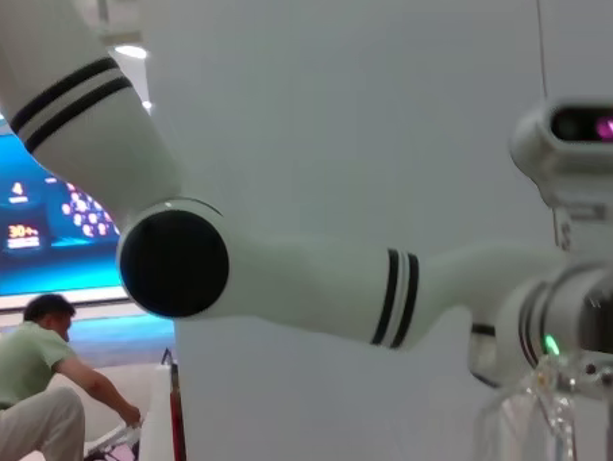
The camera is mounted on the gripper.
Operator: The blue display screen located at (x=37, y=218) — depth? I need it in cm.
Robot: roughly 486.7 centimetres
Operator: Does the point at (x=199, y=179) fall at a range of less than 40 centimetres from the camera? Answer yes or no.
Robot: no
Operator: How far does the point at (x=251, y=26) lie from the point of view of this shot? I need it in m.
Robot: roughly 0.813 metres
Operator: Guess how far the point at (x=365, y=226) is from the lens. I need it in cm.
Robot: roughly 81.2 centimetres
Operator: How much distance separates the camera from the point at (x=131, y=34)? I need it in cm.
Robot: roughly 347.3 centimetres
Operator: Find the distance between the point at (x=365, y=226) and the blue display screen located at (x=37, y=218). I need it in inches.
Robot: roughly 172.4 inches
